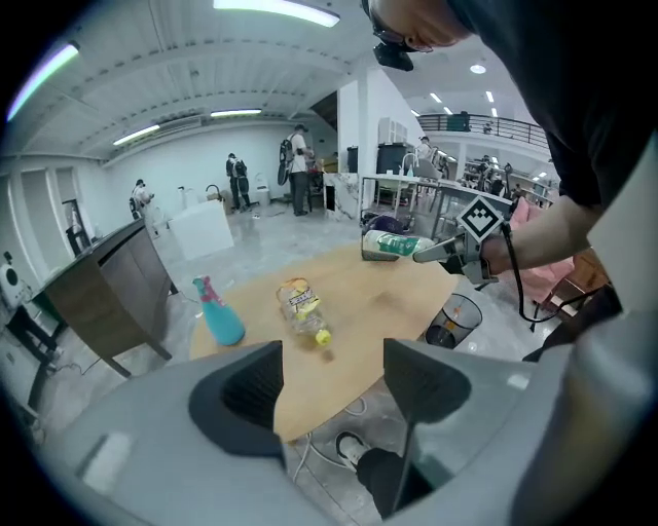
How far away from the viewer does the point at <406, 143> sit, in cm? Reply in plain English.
The distance from the camera to the point at <406, 143> is 188.7 cm.
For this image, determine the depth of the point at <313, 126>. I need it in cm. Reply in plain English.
The distance from the camera to the point at <313, 126> is 426.3 cm.
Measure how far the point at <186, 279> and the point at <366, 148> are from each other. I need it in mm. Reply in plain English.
The straight-line distance between the point at <186, 279> and the point at <366, 148> is 2992 mm.
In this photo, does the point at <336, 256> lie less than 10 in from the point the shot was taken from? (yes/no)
no
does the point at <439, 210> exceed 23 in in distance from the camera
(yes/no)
yes
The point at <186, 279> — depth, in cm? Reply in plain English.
The point at <186, 279> sits 128.0 cm from the camera.
